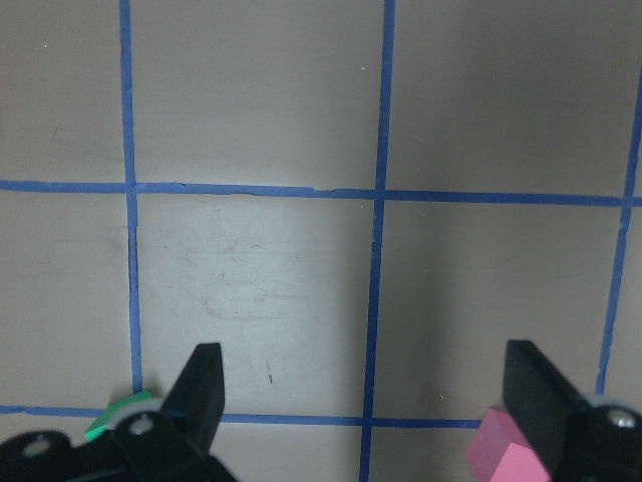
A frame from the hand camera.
Looking through the camera, the surface at <605, 343> is about 48 cm away.
The distance between the lens and the surface at <317, 392> is 49 cm.
The camera sees the surface at <64, 107> at a depth of 44 cm.
